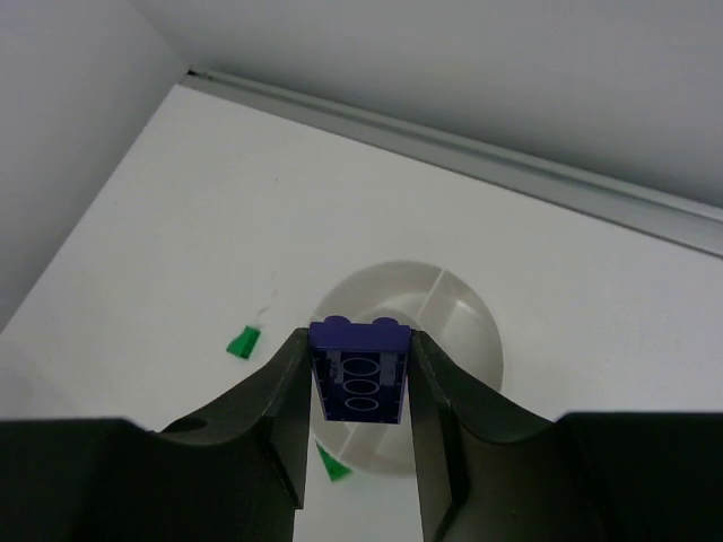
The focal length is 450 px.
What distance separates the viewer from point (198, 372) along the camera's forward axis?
465 mm

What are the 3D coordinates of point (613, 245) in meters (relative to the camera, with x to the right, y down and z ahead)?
(0.205, -0.026, 0.372)

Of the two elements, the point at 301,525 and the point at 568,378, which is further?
the point at 301,525

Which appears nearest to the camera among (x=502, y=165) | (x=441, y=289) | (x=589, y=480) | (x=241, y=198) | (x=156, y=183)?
(x=589, y=480)

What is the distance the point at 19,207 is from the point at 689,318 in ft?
2.652

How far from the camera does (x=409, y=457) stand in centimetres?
36.2

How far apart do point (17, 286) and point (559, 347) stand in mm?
751

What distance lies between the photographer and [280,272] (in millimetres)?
474

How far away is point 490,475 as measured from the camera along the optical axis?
0.175 feet

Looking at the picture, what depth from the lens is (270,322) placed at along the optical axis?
456 mm

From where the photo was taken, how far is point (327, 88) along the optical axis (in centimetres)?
54.5

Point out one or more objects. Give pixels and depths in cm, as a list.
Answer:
- divided white dish [458,316]: 37.2 cm

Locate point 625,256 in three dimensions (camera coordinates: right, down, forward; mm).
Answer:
(212, -16, 366)

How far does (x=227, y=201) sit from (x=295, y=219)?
10.3 cm

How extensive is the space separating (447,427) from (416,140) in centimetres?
45.1

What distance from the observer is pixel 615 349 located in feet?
1.131

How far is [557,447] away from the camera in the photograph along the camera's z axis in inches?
1.62

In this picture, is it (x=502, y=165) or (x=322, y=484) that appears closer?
(x=322, y=484)
